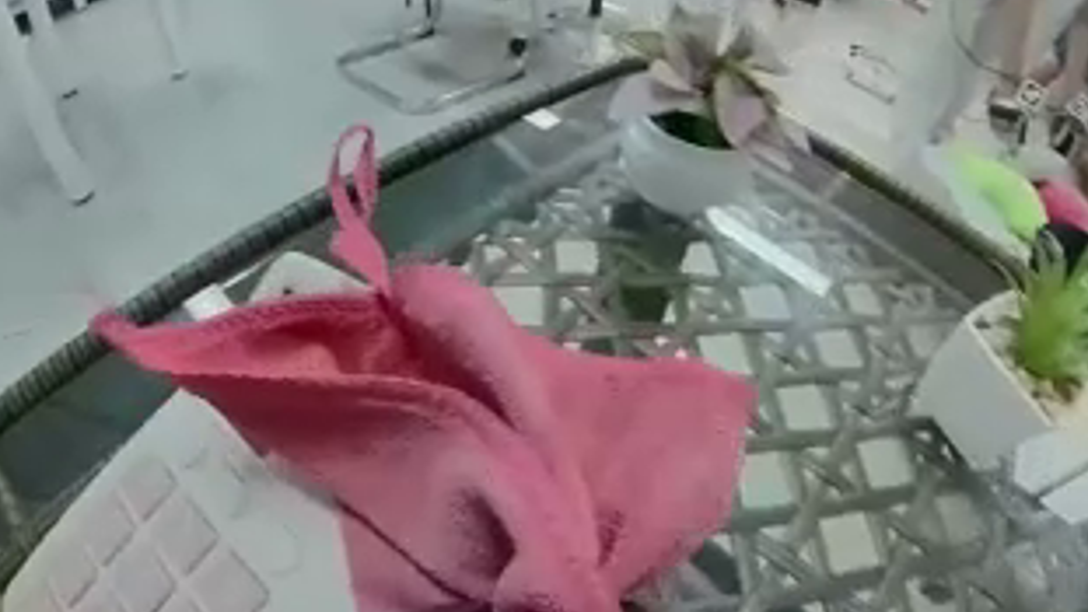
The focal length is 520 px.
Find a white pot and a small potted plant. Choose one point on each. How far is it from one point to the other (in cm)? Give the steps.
White pot: at (676, 176), depth: about 22.1 cm
Small potted plant: at (708, 99), depth: about 19.2 cm
Difference across the image: about 2.4 cm
Depth difference = 22.1 - 19.2 = 2.9 cm
Straight-line distance = sqrt(difference across the image^2 + depth difference^2) = sqrt(2.4^2 + 2.9^2) = 3.8 cm
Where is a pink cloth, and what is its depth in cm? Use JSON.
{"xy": [537, 480], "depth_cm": 10.6}
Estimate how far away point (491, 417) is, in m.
0.11
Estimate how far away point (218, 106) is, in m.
1.40
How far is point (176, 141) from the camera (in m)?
1.29
